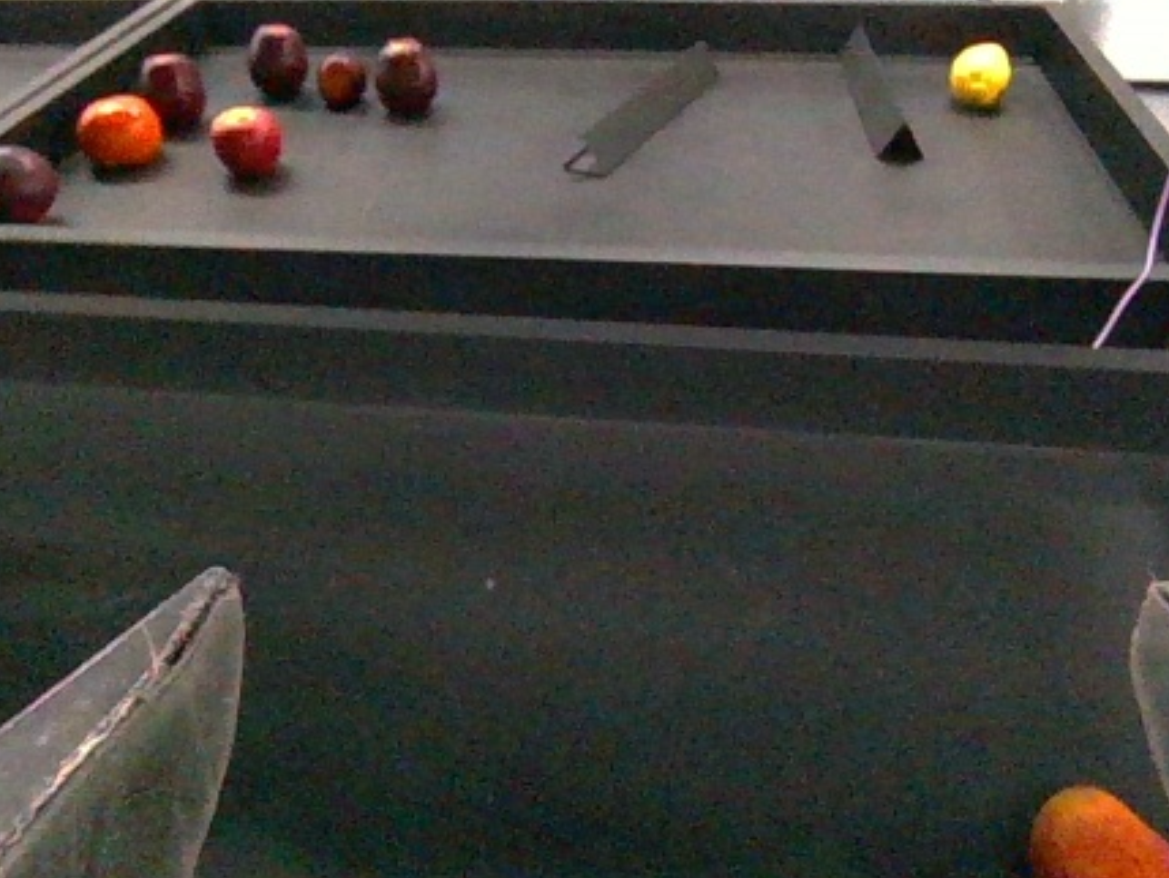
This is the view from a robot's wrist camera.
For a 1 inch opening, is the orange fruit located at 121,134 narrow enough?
no
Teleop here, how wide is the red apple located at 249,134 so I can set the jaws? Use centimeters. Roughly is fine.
Close to 7 centimeters.
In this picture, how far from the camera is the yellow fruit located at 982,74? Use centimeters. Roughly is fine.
It's 121 centimeters away.
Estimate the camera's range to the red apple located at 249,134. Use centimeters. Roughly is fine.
That's 108 centimeters.
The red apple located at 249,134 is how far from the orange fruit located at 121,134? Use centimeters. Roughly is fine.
Around 15 centimeters, point to point.
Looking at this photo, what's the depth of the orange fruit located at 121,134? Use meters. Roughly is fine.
Roughly 1.11 meters from the viewpoint.
